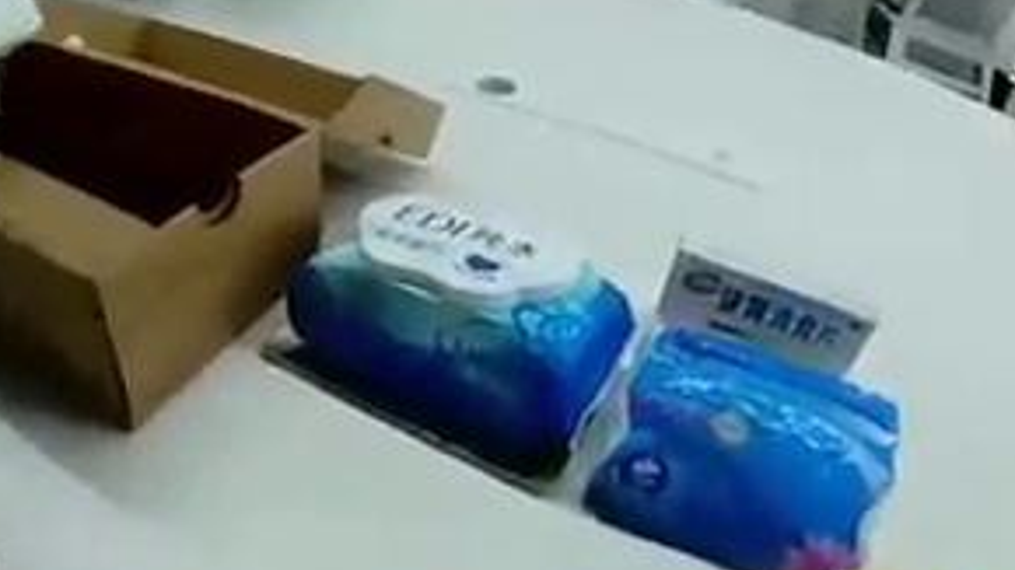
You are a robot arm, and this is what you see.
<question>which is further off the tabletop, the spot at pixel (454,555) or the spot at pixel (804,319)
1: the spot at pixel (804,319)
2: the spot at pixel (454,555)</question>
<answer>1</answer>
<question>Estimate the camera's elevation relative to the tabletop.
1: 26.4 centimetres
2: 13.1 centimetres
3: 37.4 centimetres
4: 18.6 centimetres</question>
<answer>1</answer>
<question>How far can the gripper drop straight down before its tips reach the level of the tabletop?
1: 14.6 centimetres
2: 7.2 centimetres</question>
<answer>1</answer>
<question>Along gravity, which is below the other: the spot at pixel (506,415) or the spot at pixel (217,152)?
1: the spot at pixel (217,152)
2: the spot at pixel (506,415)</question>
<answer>2</answer>
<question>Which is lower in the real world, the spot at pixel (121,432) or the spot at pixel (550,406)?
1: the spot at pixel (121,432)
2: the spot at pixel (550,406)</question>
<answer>1</answer>
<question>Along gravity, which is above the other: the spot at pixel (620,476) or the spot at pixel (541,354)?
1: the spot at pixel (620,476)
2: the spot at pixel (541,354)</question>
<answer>2</answer>
